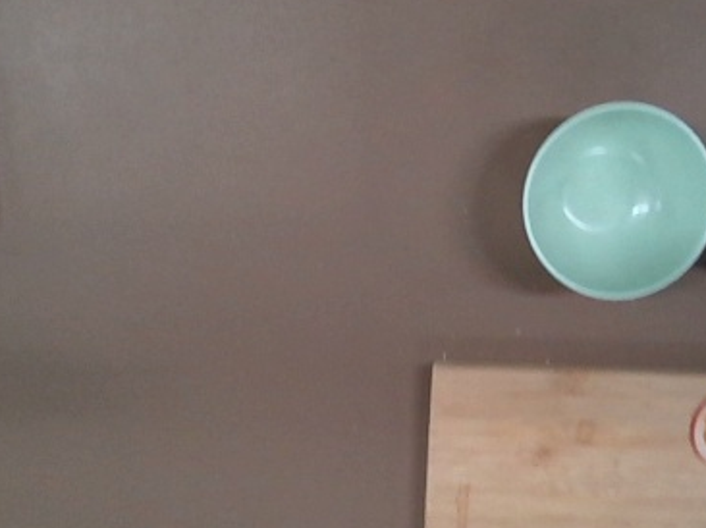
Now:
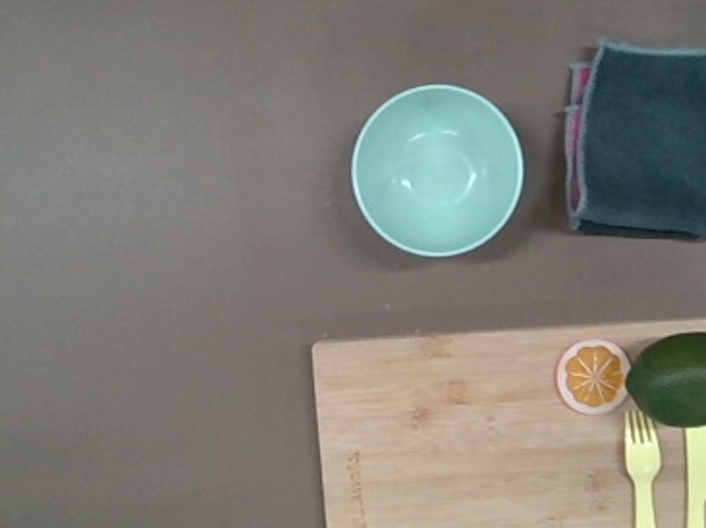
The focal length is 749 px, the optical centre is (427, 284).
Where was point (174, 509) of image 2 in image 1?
[252, 525]
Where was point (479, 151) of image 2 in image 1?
[658, 182]
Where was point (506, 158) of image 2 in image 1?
[690, 197]
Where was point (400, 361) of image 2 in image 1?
[529, 394]
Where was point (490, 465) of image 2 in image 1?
[609, 509]
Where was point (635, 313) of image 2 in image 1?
out of view
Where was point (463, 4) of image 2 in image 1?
[656, 0]
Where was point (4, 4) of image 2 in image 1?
out of view
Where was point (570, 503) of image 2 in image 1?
out of view
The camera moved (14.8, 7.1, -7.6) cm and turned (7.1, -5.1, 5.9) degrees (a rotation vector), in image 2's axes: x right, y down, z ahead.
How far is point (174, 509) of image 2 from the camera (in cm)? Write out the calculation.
Same point in image 1: (252, 525)
Lens distortion: small
Without the rotation = (252, 525) rotated by (-7.1, 5.1, -5.9) degrees = (345, 642)
Parallax in x = 345 - 174 = 171 px
Pixels from centre = 345 - 427 = -82 px
Depth = (focal length * move right - pixels from centre * move ahead) / parallax = (749 * 14.8 - (-82) * (-7.6)) / 171 = (11085.2 - 623.2) / 171 = 10462 / 171 = 61.2 cm
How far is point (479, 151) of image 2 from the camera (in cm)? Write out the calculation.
Same point in image 1: (658, 182)
Lens distortion: small
Without the rotation = (658, 182) rotated by (-7.1, 5.1, -5.9) degrees = (723, 247)
Parallax in x = 723 - 479 = 244 px
Pixels from centre = 723 - 427 = 296 px
Depth = (focal length * move right - pixels from centre * move ahead) / parallax = (749 * 14.8 - 296 * (-7.6)) / 244 = (11085.2 - (-2249.6)) / 244 = 13334.8 / 244 = 54.7 cm
